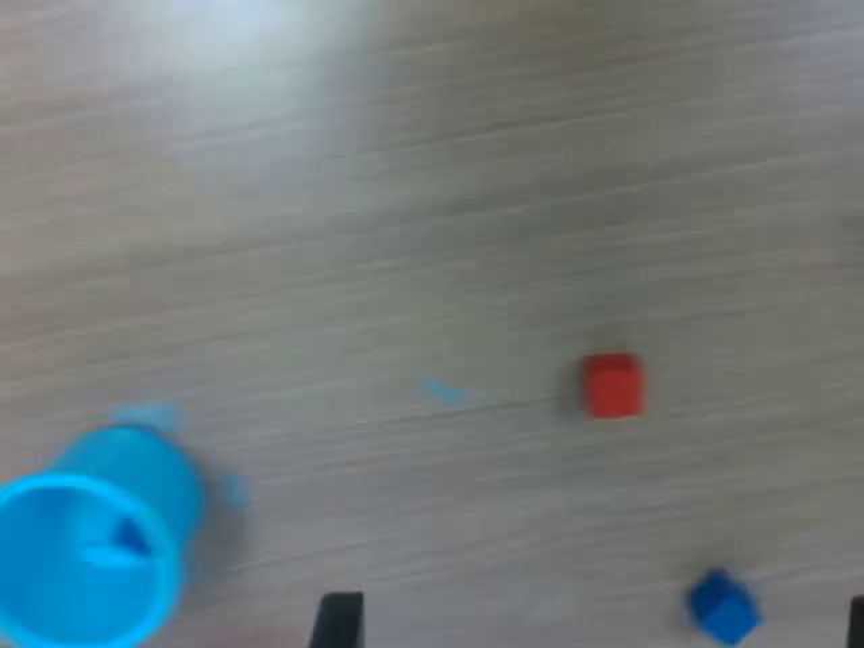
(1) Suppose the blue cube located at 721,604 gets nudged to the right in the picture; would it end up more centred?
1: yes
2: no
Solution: 2: no
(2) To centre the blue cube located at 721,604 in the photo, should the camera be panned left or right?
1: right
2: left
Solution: 1: right
